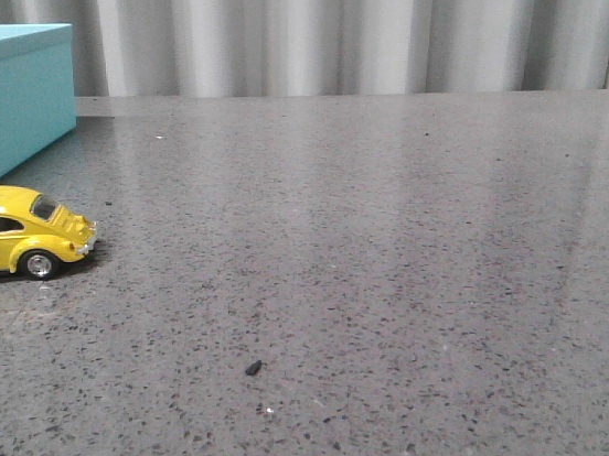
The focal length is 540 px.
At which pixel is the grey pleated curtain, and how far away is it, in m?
(139, 29), 0.718 m
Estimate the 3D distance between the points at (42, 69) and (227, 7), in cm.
29.7
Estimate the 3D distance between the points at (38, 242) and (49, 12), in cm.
54.4
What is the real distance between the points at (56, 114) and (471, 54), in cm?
53.5
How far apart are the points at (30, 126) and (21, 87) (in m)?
0.03
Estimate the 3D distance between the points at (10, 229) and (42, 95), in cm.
25.6
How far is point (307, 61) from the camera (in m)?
0.70
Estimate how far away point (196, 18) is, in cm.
69.1
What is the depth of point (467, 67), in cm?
74.0
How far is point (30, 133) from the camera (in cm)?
46.2
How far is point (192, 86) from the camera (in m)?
0.75
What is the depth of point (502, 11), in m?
0.69
